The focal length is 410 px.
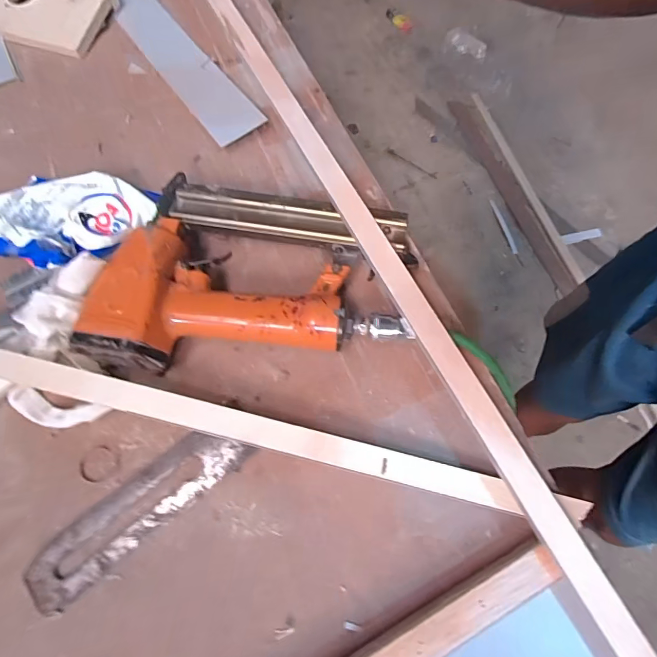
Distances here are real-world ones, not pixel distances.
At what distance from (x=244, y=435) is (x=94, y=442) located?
12.2 cm

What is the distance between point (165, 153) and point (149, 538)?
356mm

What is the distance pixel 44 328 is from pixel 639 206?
1.649m

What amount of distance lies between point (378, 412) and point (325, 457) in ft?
0.187

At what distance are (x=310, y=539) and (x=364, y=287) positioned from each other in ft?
0.669

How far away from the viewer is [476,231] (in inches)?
54.36

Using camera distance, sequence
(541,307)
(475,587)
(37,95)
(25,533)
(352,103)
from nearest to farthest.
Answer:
(475,587) → (25,533) → (37,95) → (541,307) → (352,103)

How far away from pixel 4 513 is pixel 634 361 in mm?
622

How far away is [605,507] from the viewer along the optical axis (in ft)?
1.936

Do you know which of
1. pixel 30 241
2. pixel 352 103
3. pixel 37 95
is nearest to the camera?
pixel 30 241

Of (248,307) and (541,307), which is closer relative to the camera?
(248,307)

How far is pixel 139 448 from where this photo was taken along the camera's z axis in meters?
0.311

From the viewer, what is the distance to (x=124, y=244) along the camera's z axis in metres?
0.315

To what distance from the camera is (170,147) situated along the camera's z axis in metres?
0.421

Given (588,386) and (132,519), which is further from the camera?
(588,386)

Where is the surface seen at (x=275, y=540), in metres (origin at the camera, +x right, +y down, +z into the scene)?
(-0.037, 0.150, 0.287)

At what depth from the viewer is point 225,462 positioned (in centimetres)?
30.5

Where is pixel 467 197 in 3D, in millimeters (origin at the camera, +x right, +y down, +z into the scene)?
(483, -456, 1418)

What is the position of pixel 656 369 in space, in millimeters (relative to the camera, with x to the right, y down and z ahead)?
(364, 46, 452)

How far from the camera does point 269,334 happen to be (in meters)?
0.309

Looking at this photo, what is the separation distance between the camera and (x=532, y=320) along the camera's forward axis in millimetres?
1268

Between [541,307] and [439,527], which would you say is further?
[541,307]

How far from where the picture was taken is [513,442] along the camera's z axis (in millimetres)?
272
